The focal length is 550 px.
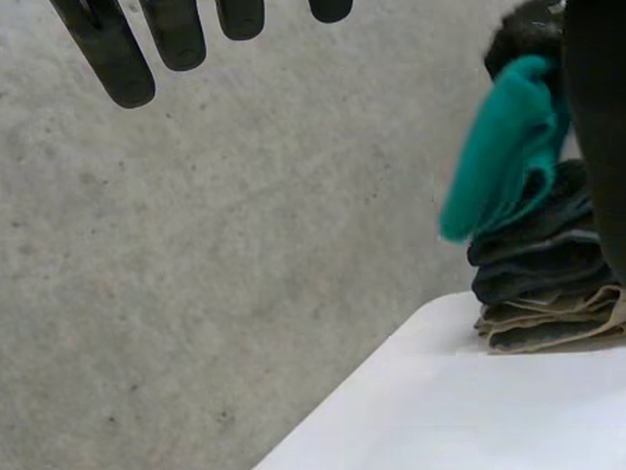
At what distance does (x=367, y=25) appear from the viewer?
3.459 ft

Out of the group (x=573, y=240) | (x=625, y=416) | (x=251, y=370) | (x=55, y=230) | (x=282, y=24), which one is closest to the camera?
(x=625, y=416)

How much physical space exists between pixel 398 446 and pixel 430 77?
83.2 cm

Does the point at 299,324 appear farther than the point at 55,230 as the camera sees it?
Yes

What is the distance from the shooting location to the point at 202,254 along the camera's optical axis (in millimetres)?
714

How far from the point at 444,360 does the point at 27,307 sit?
483mm

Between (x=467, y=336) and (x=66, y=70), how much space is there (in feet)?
1.979

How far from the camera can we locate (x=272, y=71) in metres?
0.866

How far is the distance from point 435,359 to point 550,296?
0.202m

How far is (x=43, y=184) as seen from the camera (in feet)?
2.002

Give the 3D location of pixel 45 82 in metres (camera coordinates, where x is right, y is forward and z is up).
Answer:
(-0.304, 0.637, 0.174)

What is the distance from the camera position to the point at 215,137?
76.9 cm

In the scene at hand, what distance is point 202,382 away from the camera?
0.673 meters

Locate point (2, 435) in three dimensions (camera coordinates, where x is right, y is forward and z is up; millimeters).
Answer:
(-293, 533, -190)

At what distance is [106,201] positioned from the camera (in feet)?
2.135

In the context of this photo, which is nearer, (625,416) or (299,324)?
(625,416)

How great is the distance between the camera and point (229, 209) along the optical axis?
755 millimetres

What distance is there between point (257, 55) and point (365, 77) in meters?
0.246

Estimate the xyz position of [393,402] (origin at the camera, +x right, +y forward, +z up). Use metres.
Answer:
(0.098, 0.658, -0.202)

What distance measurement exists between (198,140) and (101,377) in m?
0.326

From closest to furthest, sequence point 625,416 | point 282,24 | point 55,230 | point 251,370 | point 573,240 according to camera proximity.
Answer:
point 625,416 → point 573,240 → point 55,230 → point 251,370 → point 282,24

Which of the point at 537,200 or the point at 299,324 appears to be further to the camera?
the point at 299,324

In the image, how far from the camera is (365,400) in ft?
2.308
